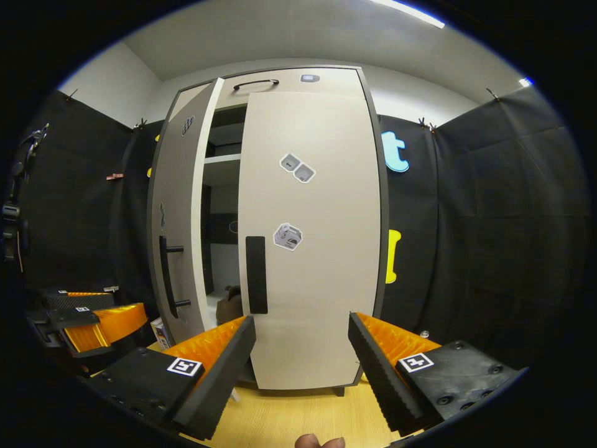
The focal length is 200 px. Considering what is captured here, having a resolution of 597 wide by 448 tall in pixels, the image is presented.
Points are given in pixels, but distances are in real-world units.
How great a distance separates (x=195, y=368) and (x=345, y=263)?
12.28 inches

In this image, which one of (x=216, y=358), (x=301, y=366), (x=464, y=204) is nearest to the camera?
(x=216, y=358)

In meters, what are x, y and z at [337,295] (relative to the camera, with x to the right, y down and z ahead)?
(0.073, 0.148, 0.340)

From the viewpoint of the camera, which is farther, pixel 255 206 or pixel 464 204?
pixel 464 204

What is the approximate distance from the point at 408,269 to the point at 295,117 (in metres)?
0.99

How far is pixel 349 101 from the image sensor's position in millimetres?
353

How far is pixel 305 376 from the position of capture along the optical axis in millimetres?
336

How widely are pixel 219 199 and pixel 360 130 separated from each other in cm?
55.1

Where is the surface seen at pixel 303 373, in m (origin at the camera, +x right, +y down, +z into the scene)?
(0.013, 0.390, 0.336)

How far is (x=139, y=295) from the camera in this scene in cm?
59.2

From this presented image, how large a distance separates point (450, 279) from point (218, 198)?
3.901ft

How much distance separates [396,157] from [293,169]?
89.5cm

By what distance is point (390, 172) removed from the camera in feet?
3.18

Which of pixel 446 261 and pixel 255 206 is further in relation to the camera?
pixel 446 261

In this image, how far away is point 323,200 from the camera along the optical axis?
34.4 centimetres

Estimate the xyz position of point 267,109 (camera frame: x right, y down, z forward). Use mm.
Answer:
(-64, -268, 346)

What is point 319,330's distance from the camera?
13.27 inches

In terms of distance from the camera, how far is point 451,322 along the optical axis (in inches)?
27.24

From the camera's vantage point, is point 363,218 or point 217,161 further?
point 217,161

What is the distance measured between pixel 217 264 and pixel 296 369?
0.50 metres

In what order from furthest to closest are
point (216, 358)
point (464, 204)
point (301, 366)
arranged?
point (464, 204) > point (301, 366) > point (216, 358)

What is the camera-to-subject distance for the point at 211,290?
25.97 inches

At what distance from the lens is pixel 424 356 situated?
0.06 meters
